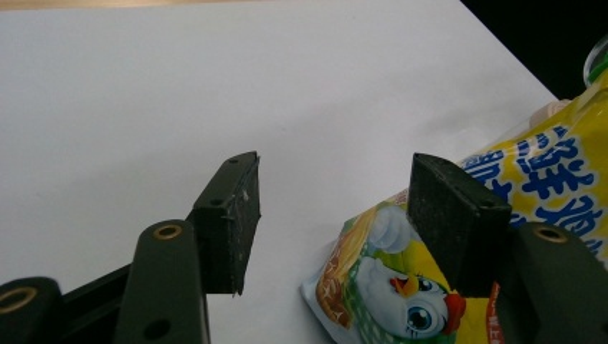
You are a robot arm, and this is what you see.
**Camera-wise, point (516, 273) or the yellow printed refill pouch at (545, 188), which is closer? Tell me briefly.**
That's point (516, 273).

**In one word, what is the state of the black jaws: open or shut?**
Open

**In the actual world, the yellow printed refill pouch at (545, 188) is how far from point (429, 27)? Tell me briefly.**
That's roughly 43.7 centimeters.

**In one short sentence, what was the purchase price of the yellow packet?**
The purchase price of the packet cannot be determined from the photo.

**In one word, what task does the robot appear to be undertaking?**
Grasping

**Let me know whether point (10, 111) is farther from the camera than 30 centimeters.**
No.

